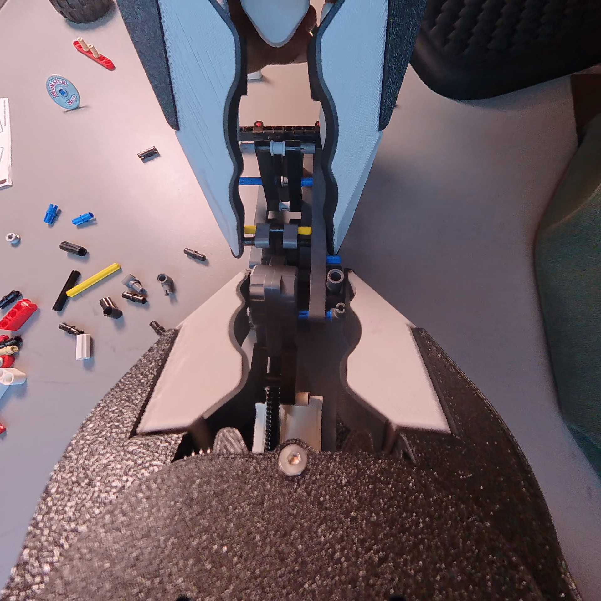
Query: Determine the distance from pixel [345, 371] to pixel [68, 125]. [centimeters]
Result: 32.6
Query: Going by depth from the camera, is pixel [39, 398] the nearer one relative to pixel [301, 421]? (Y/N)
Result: N
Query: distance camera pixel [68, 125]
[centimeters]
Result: 22.9
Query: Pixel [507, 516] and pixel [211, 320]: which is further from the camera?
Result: pixel [211, 320]
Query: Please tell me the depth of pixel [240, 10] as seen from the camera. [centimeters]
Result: 10.8
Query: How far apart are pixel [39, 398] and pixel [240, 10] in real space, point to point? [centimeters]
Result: 24.5
